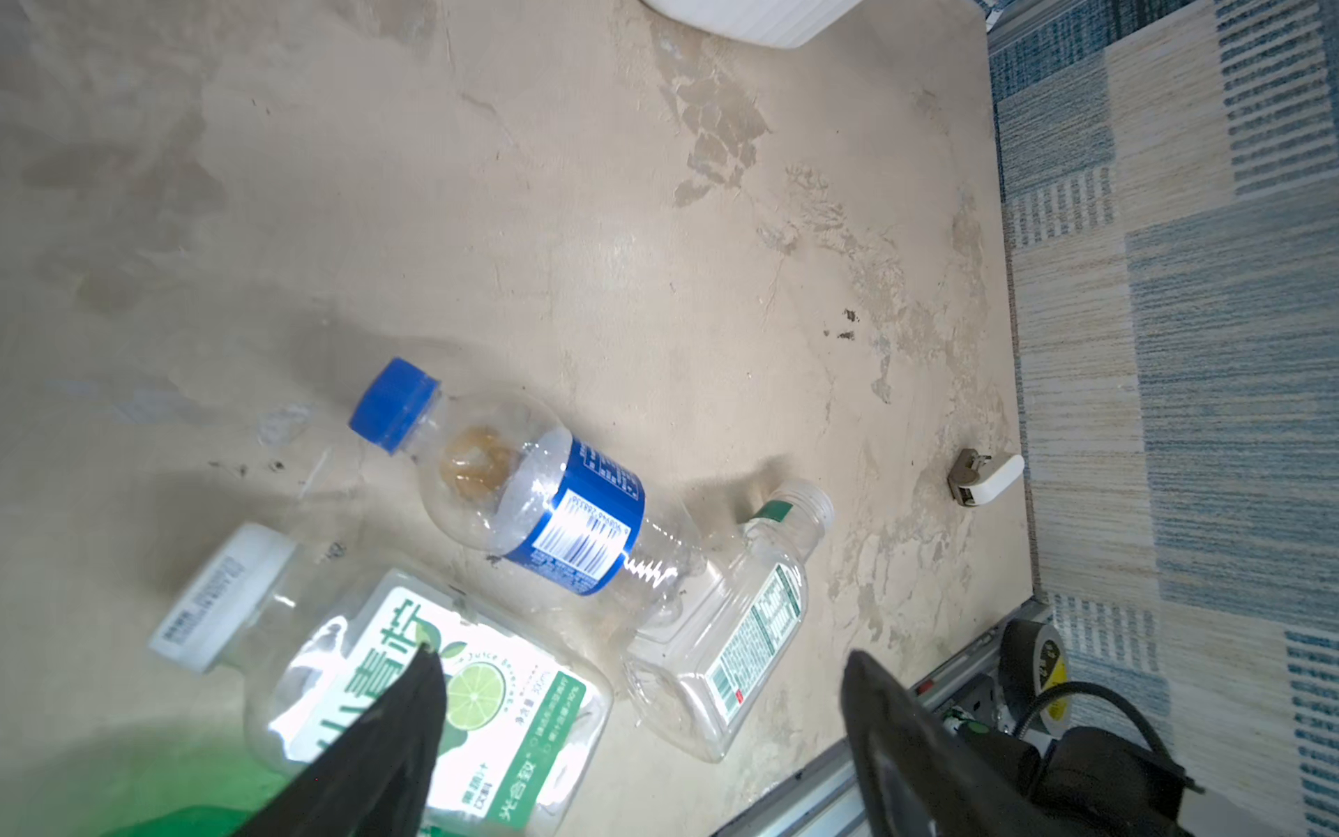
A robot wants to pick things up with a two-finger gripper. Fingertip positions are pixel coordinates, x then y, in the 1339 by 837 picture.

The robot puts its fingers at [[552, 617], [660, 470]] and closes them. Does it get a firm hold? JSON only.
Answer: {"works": true}

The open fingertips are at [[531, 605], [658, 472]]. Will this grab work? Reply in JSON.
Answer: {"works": true}

